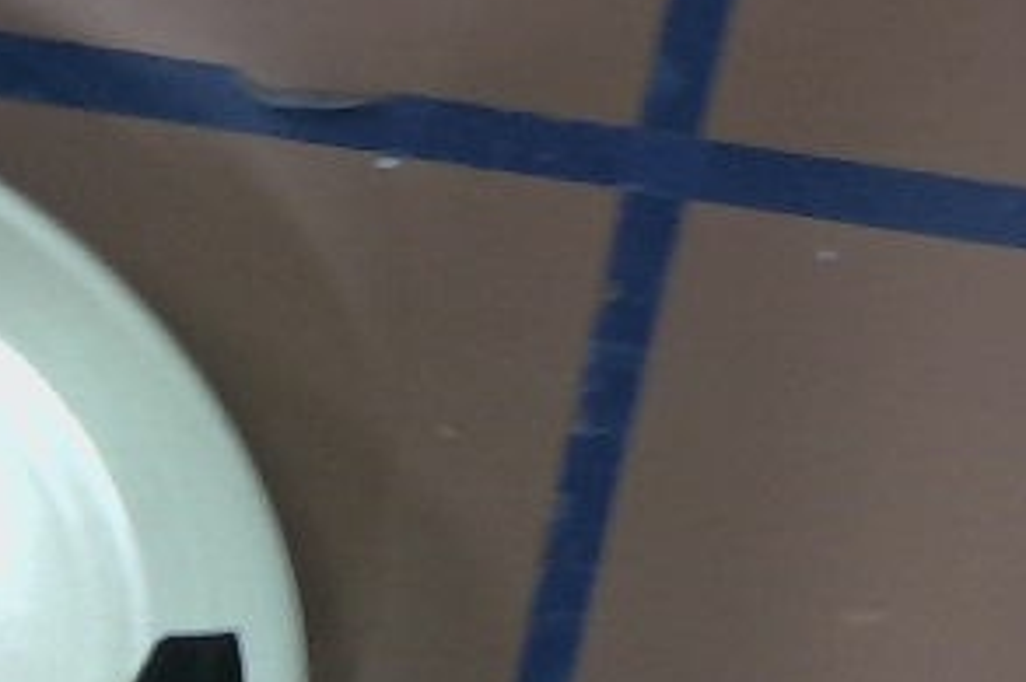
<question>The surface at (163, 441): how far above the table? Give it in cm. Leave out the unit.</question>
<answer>1.7</answer>
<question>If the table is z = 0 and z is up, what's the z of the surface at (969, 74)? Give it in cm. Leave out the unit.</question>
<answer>0.0</answer>
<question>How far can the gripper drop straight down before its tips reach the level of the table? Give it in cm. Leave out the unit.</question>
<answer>9.9</answer>
